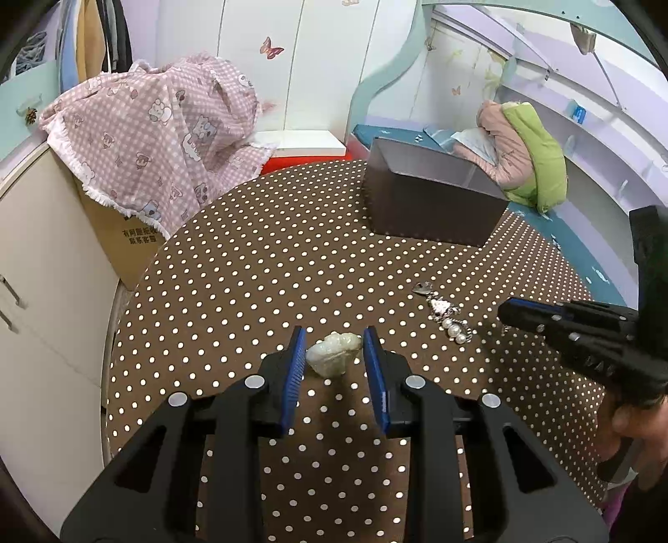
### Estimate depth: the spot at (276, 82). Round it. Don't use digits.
one hundred seven centimetres

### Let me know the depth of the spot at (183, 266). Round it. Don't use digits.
eighteen centimetres

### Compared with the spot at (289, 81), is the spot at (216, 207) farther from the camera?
no

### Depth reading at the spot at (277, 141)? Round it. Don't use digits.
one hundred sixteen centimetres

